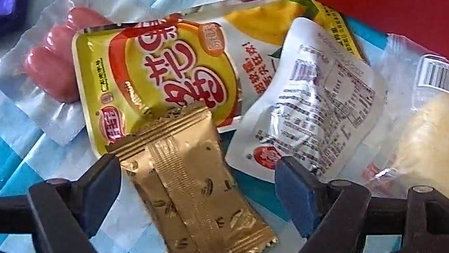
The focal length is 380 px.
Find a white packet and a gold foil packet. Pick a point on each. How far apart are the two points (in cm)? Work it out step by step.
White packet: pixel (324, 99), depth: about 17.1 cm
Gold foil packet: pixel (172, 158), depth: about 16.5 cm
Difference in the image plane: about 7.5 cm
Depth difference = 17.1 - 16.5 = 0.6 cm
Distance = sqrt(difference in the image plane^2 + depth difference^2) = sqrt(7.5^2 + 0.6^2) = 7.5 cm
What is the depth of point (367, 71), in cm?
19.3
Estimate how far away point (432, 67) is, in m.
0.15
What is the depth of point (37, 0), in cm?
22.6
